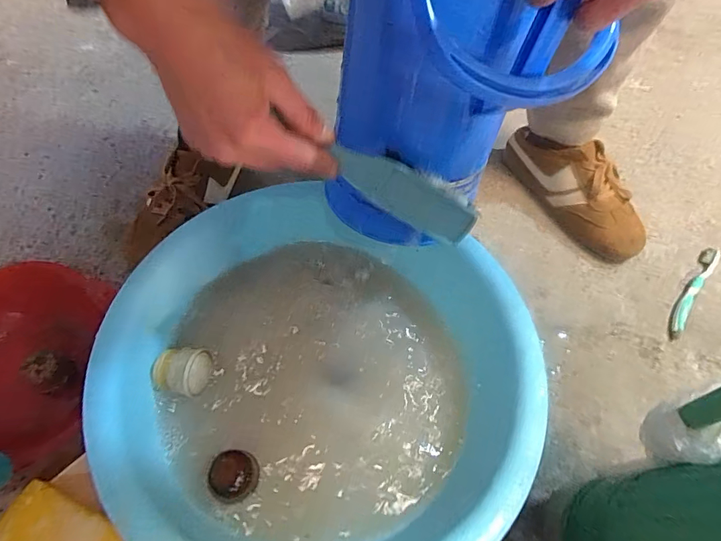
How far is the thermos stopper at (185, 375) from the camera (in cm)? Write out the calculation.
Edge pixels: (151, 371), (213, 371)
Physical size ~ 5.6 cm
Size in the image = 213 - 151 = 62 px
Focal length ~ 410 px
Depth = focal length * physical size / size in the image = 410 * 5.6 / 62 = 37.0 cm
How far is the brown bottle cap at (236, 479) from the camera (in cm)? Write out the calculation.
Edge pixels: (233, 449), (233, 503)
Physical size ~ 4.5 cm
Size in the image = 503 - 449 = 54 px
Depth = focal length * physical size / size in the image = 410 * 4.5 / 54 = 34.2 cm
